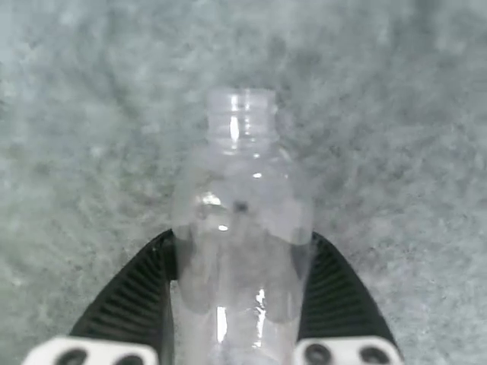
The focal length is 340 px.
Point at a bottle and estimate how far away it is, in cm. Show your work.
Position in the image: (242, 205)
Opposite edges: (172, 226), (311, 226)
Size in the image = 311 − 172 = 139 px
Physical size ≈ 4.9 cm
Depth = focal length × physical size / size in the image = 340 × 4.9 / 139 = 12.0 cm
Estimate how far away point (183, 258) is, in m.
0.117
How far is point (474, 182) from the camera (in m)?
0.130
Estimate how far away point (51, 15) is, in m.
0.100
